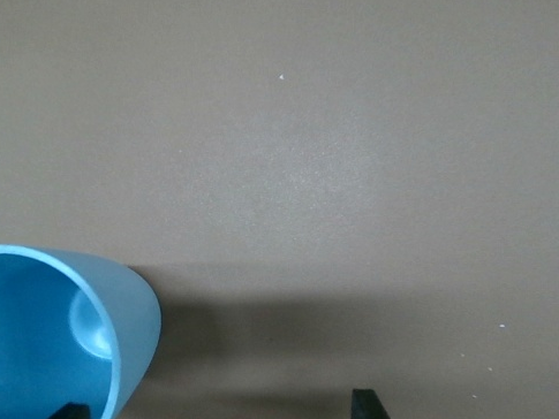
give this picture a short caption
blue cup tipped over near a gripper

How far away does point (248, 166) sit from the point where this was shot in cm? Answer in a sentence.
The distance between the lens and point (248, 166) is 23.3 centimetres.

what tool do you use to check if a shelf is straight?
a spirit level

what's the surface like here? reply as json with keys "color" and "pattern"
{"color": "greyish beige", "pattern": "plain"}

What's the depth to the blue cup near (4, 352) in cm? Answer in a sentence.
In camera coordinates, the blue cup near (4, 352) has a depth of 18.3 centimetres.

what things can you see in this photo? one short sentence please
a blue cup lying on its side, the dark tips of a gripper and a few tiny white specks on a plain surface.

